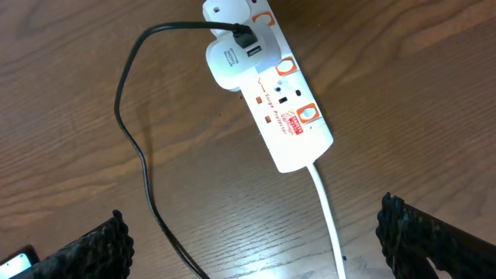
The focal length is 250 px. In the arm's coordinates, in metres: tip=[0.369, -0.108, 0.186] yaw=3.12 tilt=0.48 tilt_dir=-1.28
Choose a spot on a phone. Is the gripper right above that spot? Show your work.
Phone: pixel (21, 260)
Going straight down, the gripper lands at: (273, 173)
Gap right in the image ≈ -0.341 m
Gap up in the image ≈ -0.127 m
Image right, in the arm's axes = (cos(yaw), sin(yaw)) = (cos(3.12), sin(3.12)) = (-1.000, 0.022)
Image up, in the arm's axes = (-sin(yaw), cos(yaw)) = (-0.022, -1.000)
Move = gap right × image right + gap up × image up = -0.341 × (-1.000, 0.022) + (-0.127) × (-0.022, -1.000) = (0.344, 0.119) m
Target = tip + move = (0.369, -0.108) + (0.344, 0.119) = (0.713, 0.011) m
Length of the move = √(0.344² + 0.119²) = 0.364 m
Lined up (within 0.02 m)? 0.364 ≥ 0.02, so no
